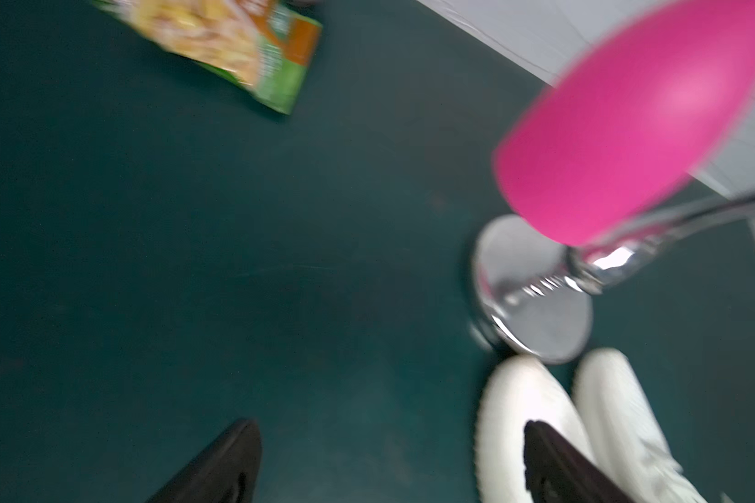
Q1. Is the shoe at (x=628, y=441) left or right of the robot hand?
[a] left
[b] right
A1. [b]

Q2. fingertips to the orange-green soup packet at (x=250, y=40), full move in tool frame pls
[a] left by 12.0 cm; up by 13.1 cm; forward by 25.5 cm
[b] right by 12.0 cm; down by 13.1 cm; forward by 25.5 cm
[c] left by 12.0 cm; down by 13.1 cm; forward by 25.5 cm
[d] right by 12.0 cm; up by 13.1 cm; forward by 25.5 cm
A2. [a]

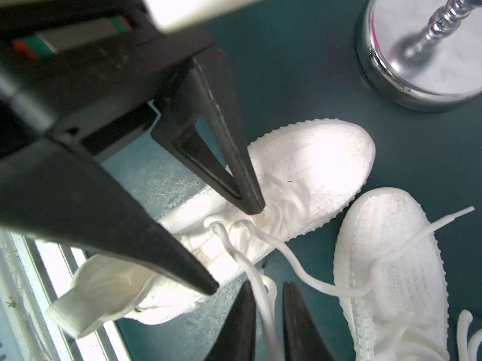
Q3. Is the shoe at (x=313, y=158) left or right of the robot hand?
[a] right
[b] left
A3. [a]

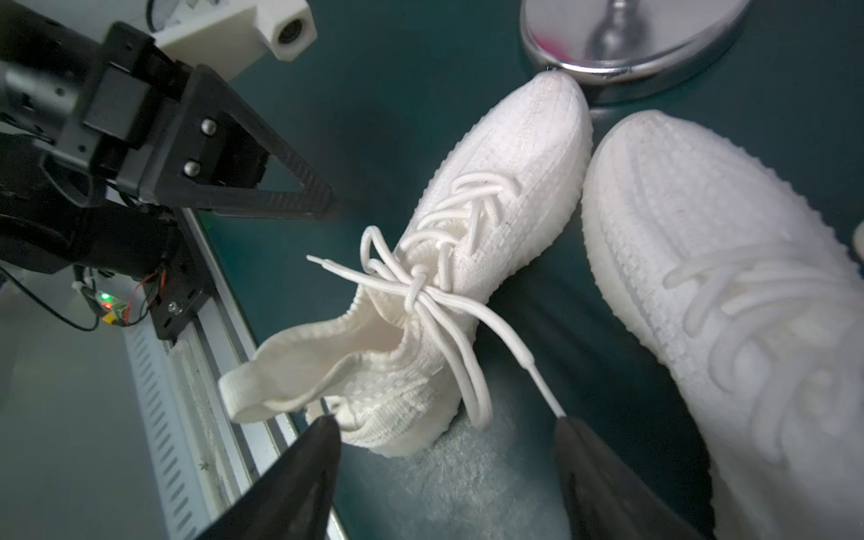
Q4. Is the shoe at (x=727, y=276) left or right of the robot hand?
[a] right
[b] left
A4. [a]

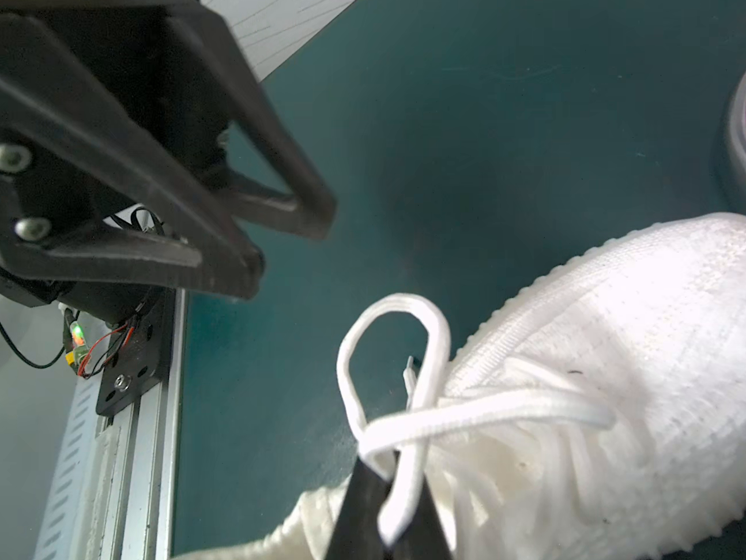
Q5. Is the shoe at (x=584, y=451) left or right of the robot hand?
[a] right
[b] left
A5. [a]

